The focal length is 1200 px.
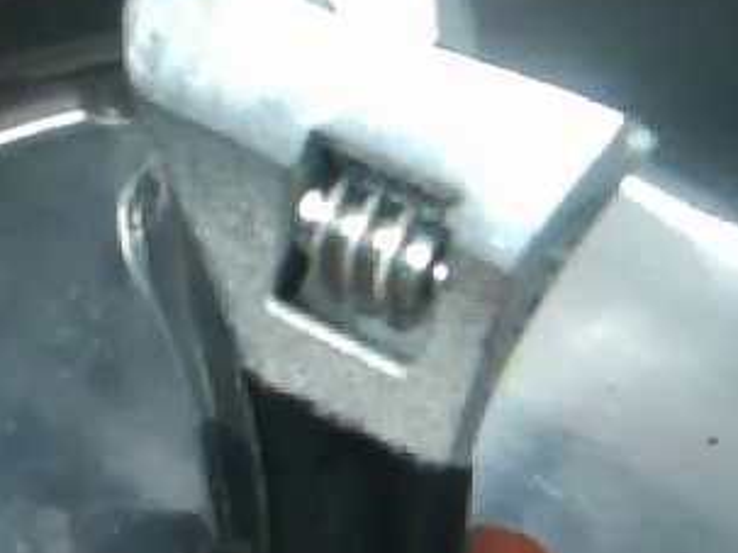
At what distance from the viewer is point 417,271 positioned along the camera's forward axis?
0.288ft

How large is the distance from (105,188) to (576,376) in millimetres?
66

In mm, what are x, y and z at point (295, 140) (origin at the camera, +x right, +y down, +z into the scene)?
(-5, -10, 90)

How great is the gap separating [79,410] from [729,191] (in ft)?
0.30

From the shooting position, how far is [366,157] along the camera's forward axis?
0.292 feet

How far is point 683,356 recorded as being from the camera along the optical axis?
0.16 metres

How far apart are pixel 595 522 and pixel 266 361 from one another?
0.08 m

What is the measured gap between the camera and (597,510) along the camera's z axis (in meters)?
0.16

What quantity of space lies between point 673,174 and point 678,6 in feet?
0.08

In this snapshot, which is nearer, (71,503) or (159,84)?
(159,84)

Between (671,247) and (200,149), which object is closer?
(200,149)

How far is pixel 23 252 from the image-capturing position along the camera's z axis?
14.8 cm

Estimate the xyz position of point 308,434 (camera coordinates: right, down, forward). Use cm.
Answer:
(-0.5, 1.3, 9.5)

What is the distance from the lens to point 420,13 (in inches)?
3.54

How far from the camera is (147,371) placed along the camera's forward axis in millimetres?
147

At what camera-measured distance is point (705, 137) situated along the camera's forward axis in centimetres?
16.3

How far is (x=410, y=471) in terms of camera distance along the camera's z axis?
92mm

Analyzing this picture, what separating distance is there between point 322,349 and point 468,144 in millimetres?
20

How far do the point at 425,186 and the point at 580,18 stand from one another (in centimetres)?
7.5

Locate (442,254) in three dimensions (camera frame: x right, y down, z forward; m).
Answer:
(0.005, -0.002, 0.088)
